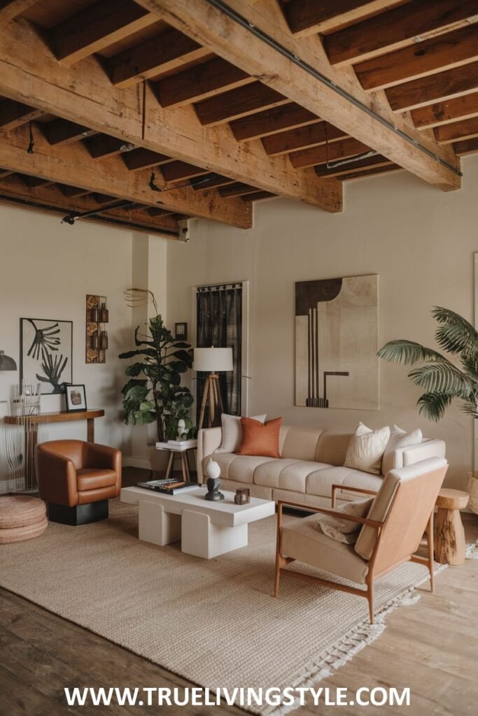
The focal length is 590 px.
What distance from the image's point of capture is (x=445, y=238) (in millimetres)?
5555

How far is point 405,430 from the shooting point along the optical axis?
5.73 m

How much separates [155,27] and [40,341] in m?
4.25

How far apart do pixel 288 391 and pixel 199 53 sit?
403 centimetres

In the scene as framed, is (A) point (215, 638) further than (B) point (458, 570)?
No

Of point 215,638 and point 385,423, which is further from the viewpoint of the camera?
point 385,423

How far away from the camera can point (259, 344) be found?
6938mm

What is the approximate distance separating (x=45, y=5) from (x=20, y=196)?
3.18m

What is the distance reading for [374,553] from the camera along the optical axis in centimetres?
311

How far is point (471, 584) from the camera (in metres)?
3.75

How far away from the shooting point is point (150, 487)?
4.75 m

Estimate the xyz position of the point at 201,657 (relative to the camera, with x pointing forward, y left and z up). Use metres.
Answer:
(2.80, 0.18, -1.43)

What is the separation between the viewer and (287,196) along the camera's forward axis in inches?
222

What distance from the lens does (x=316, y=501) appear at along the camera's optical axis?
513 cm

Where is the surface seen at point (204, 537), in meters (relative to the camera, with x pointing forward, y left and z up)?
(4.20, 0.25, -1.28)

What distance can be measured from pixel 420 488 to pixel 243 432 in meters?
2.95

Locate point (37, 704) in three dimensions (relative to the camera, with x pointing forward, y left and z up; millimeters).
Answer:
(2414, 826, -1421)

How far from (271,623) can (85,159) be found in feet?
13.5

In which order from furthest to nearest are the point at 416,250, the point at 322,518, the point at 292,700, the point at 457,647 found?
the point at 416,250, the point at 322,518, the point at 457,647, the point at 292,700

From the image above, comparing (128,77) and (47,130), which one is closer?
(128,77)

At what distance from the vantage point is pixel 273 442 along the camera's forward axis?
599 cm

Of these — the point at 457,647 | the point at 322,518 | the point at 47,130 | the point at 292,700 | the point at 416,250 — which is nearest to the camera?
the point at 292,700

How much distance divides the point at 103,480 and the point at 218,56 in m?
3.48
